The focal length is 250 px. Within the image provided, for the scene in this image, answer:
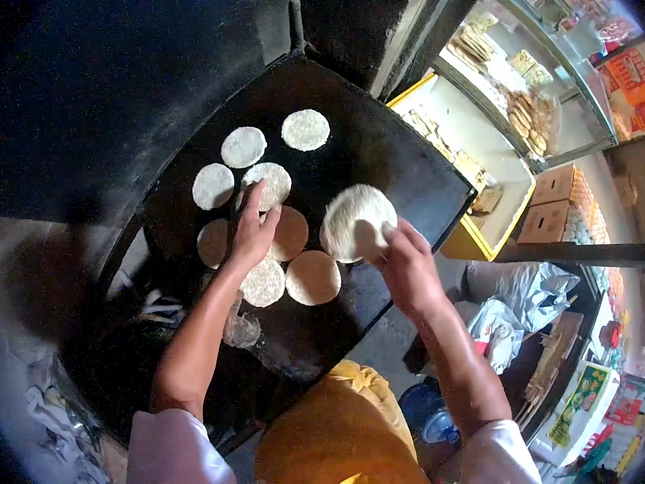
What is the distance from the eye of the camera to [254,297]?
0.478m

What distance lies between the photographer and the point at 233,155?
494 millimetres

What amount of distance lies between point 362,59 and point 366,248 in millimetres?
513

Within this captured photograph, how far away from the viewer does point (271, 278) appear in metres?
0.480

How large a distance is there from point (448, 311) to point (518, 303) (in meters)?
0.871

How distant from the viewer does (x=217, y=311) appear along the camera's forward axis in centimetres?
32.6

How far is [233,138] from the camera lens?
498mm

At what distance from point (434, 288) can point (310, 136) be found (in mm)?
392

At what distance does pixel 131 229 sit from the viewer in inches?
20.70

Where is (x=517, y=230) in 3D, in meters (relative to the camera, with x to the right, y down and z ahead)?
(1.116, -0.071, 1.094)

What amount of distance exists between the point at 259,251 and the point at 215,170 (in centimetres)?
25.1

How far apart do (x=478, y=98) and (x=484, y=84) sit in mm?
70

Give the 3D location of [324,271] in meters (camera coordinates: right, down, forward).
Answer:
(0.005, 0.057, 0.482)

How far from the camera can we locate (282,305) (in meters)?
0.480

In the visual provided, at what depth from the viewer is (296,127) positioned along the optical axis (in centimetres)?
49.4

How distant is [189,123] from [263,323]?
0.522 meters

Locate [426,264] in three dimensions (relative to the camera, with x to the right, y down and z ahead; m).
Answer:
(0.126, 0.028, 0.283)

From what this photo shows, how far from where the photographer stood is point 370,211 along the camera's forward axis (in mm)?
340
